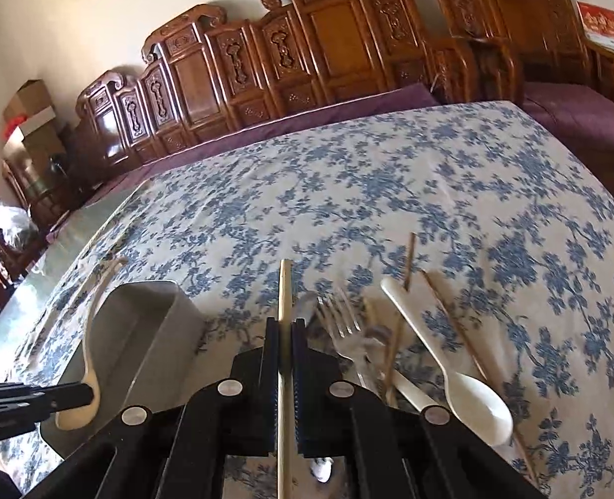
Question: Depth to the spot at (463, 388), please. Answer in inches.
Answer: 7.1 in

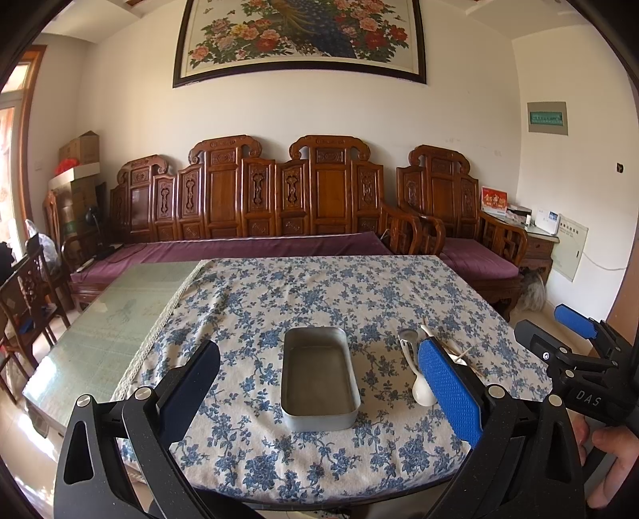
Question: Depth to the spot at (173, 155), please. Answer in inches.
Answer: 55.3 in

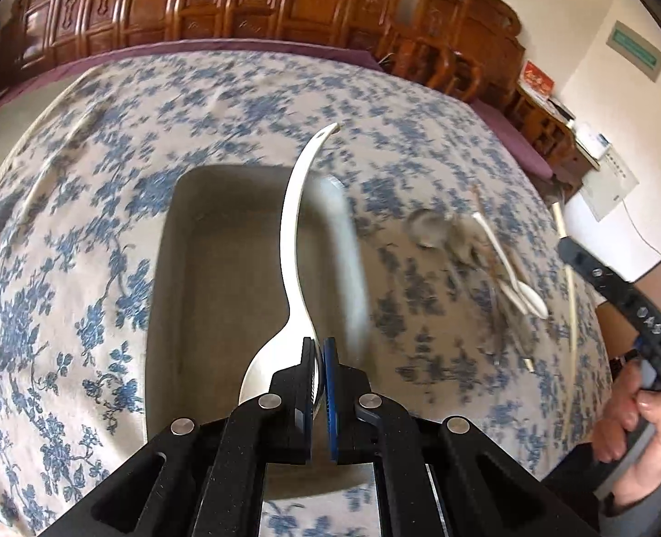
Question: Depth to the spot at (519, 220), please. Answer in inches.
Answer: 15.0 in

